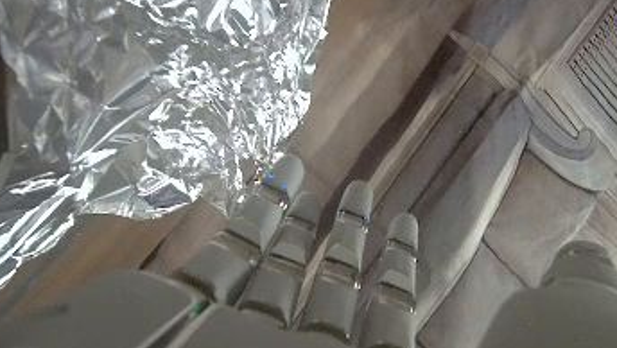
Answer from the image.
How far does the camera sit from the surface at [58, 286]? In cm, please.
About 42.9 centimeters.

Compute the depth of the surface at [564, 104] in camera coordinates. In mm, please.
Approximately 649 millimeters.

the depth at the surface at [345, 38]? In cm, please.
Depth: 68.6 centimeters.

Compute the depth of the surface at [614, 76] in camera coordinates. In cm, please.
Its depth is about 65.5 centimeters.

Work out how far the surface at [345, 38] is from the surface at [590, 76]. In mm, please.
I'd say 418 millimeters.

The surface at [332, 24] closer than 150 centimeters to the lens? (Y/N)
Y

